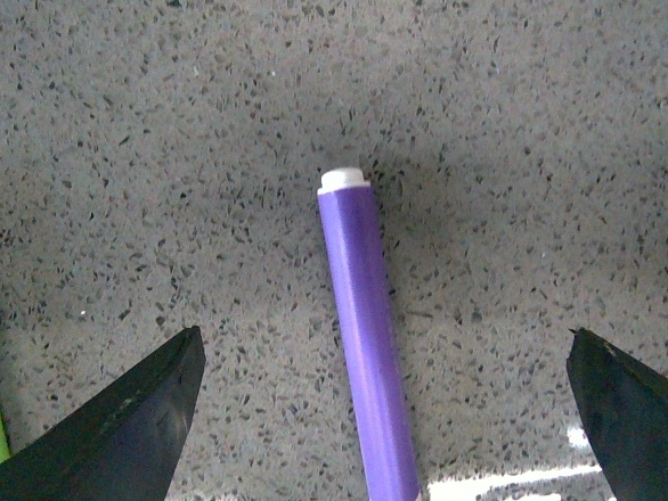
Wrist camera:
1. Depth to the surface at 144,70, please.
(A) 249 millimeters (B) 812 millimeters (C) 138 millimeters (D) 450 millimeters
(C) 138 millimeters
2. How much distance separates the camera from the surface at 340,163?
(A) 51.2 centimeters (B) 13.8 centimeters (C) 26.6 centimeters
(B) 13.8 centimeters
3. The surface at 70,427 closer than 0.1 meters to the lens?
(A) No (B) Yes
(B) Yes
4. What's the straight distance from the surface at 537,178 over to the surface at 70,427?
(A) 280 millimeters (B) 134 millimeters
(B) 134 millimeters
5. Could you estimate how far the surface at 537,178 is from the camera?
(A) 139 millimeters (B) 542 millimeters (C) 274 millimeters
(A) 139 millimeters
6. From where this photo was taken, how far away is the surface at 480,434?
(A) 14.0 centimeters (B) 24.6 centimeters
(A) 14.0 centimeters
